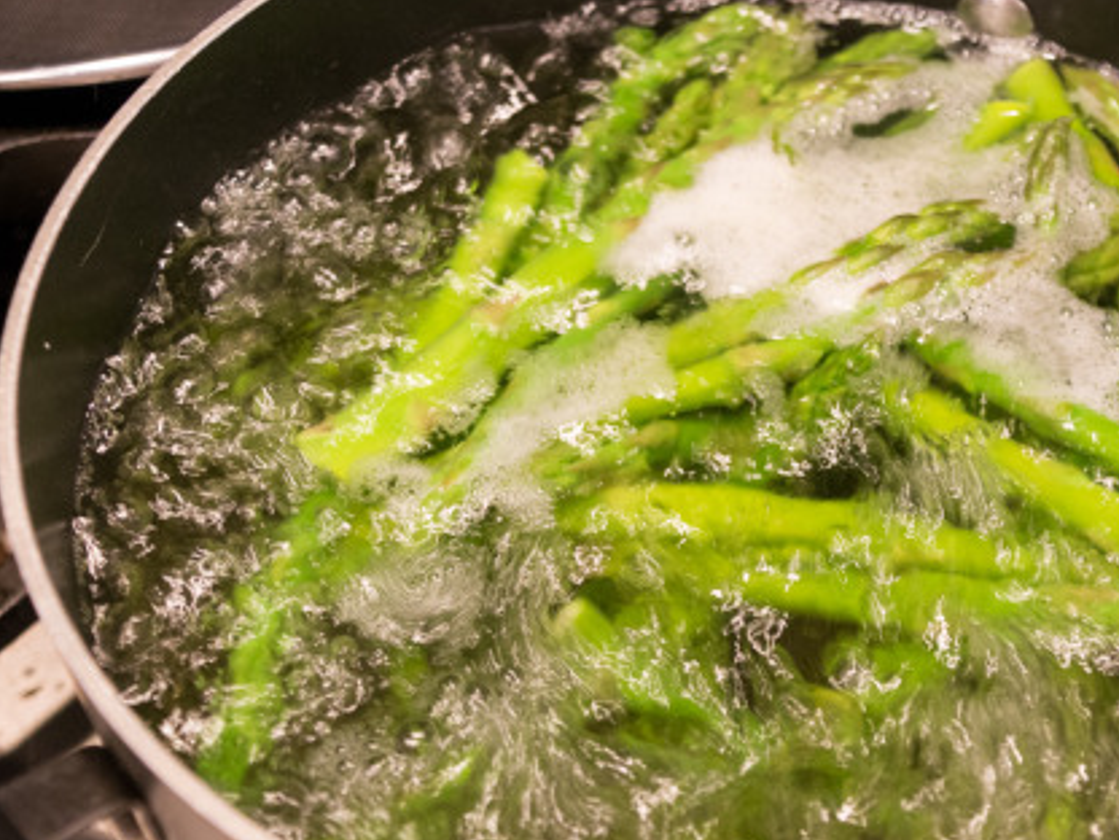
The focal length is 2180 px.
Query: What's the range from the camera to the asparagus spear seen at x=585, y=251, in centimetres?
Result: approx. 37.1 cm
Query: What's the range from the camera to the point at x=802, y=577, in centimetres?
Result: approx. 33.3 cm
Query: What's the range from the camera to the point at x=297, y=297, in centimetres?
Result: approx. 36.7 cm
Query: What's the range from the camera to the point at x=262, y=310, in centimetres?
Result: approx. 36.5 cm
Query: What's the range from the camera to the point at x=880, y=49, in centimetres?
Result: approx. 41.0 cm
